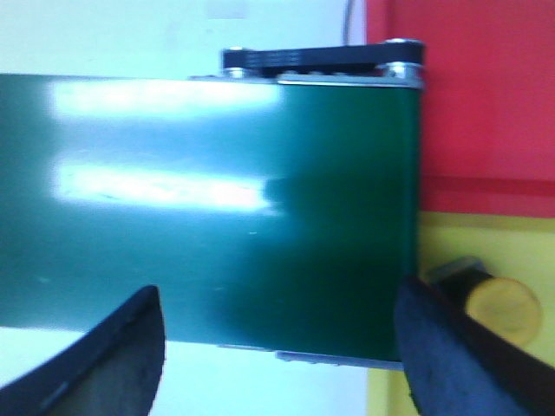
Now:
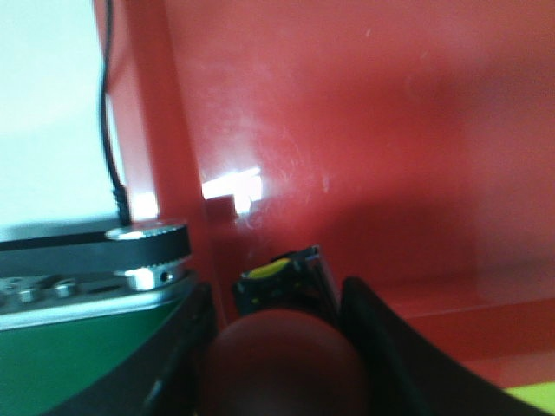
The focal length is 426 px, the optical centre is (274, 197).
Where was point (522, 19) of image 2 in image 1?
out of view
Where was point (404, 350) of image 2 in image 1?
on the gripper
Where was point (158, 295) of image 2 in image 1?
[405, 80]
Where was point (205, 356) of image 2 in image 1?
on the gripper
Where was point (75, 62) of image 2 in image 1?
out of view
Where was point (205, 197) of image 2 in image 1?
hidden
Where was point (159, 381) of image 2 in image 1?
on the gripper
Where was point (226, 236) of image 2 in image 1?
hidden
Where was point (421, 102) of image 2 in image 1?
out of view
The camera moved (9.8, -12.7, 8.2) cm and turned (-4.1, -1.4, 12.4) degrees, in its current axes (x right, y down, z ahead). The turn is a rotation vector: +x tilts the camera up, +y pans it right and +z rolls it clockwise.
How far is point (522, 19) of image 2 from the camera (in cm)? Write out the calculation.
In image 1: out of view, so can't triangulate
Depth ≈ 19.9 cm
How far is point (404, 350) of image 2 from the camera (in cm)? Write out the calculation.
In image 1: it moves with the camera, so can't triangulate
Depth ≈ 7.8 cm
